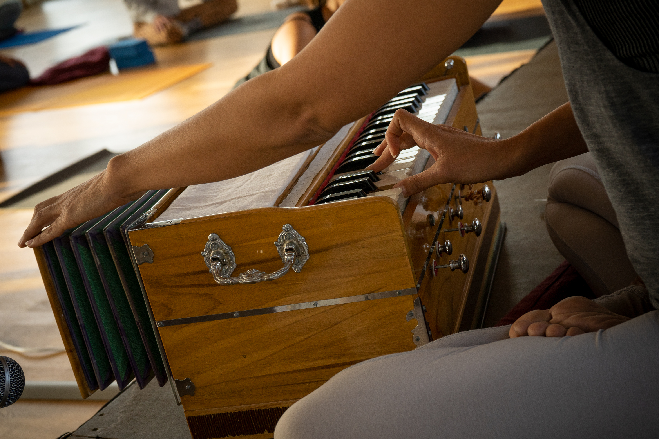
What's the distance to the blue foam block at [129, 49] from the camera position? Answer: 408.8 centimeters.
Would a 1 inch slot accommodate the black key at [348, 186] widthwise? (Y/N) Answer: Y.
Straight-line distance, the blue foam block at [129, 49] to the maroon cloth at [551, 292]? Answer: 313.0 centimeters.
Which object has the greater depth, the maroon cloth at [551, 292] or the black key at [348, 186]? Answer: The maroon cloth.
